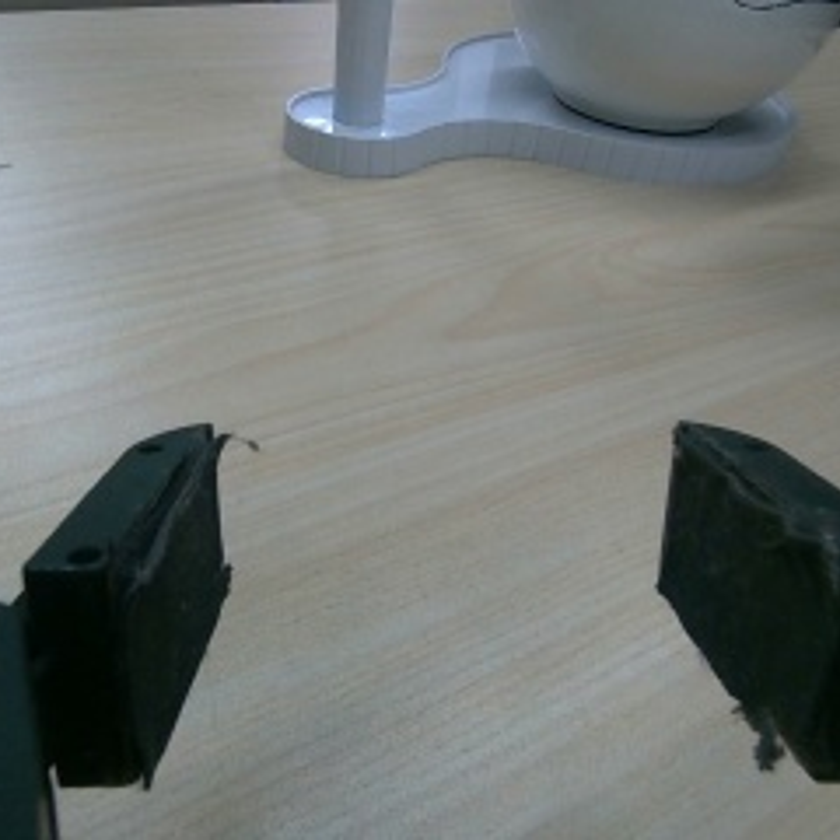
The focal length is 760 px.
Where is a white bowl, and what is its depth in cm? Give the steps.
Pixel: (659, 64)
Edges: (537, 66), (803, 66)
Apparent size = 803 - 537 = 266 px
Actual size: about 10.2 cm
Distance = focal length * actual size / apparent size = 760 * 10.2 / 266 = 29.1 cm
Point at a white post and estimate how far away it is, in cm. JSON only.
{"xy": [362, 40], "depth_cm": 27.9}
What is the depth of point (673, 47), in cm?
27.5
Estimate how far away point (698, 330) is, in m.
0.233
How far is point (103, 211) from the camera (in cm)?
25.1
